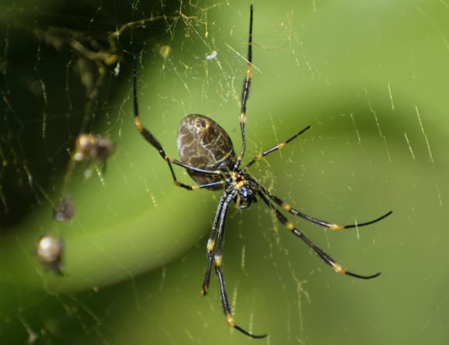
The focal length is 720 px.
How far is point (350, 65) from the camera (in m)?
0.15
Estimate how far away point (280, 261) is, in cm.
19.5
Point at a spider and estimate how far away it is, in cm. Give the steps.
Position in the image: (233, 181)
Endpoints: (135, 67), (265, 334)
Size in the image = √((265 - 135)² + (334 - 67)²) = 297 px
Physical size ≈ 6.7 cm
Distance from the camera = focal length · physical size / size in the image = 720 · 6.7 / 297 = 16.2 cm
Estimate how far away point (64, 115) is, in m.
0.20
